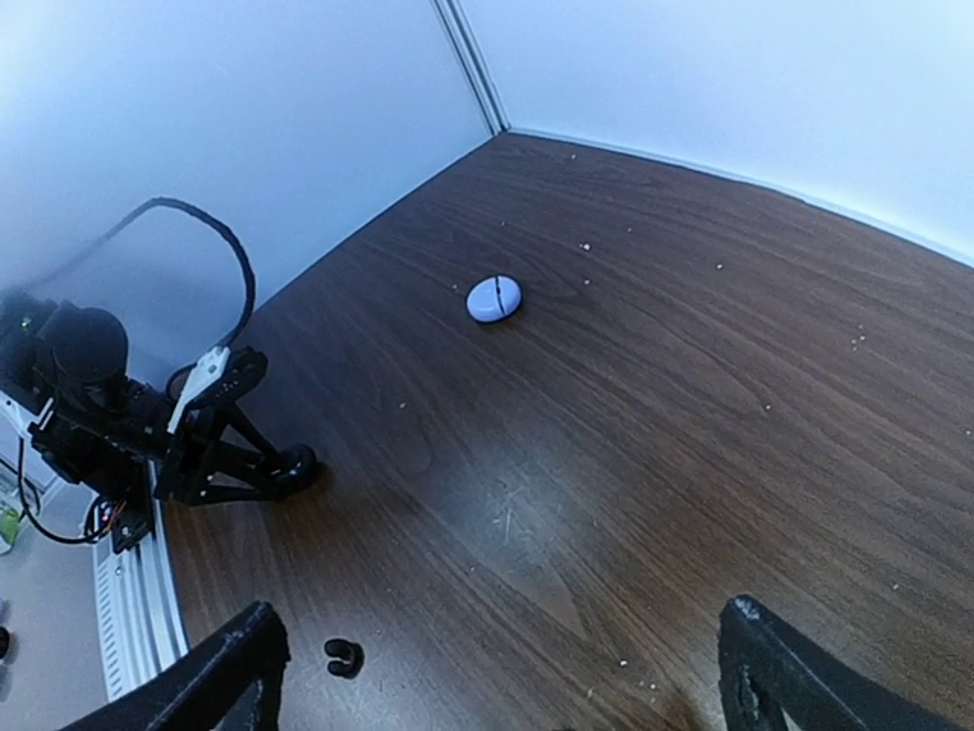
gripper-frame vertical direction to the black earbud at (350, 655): down
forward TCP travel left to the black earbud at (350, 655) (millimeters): 133
